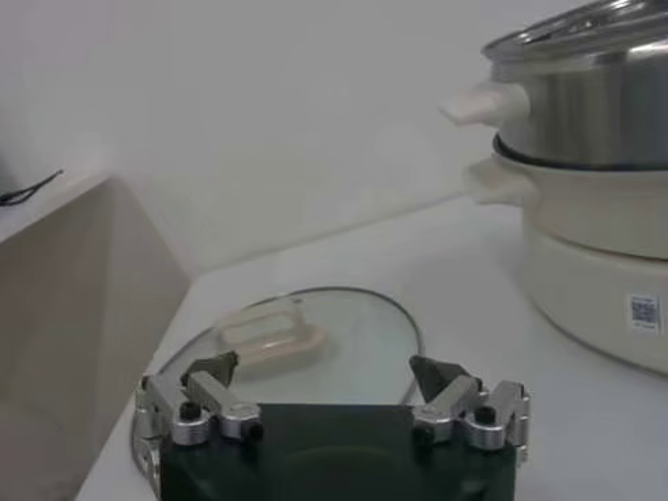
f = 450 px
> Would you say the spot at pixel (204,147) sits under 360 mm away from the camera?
no
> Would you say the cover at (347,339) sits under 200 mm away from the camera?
no
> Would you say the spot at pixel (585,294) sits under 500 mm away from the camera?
yes
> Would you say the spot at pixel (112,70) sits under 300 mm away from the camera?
no
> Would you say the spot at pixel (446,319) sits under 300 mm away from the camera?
no
